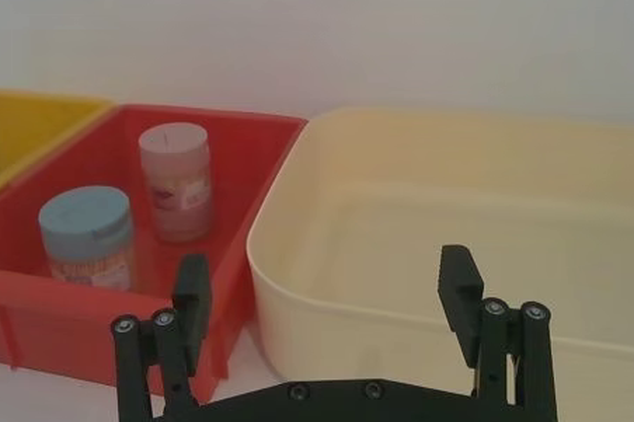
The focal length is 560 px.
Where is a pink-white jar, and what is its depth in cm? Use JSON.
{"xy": [176, 156], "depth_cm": 38.7}
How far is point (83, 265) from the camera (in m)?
0.30
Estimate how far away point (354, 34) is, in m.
0.50
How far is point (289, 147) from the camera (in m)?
0.41
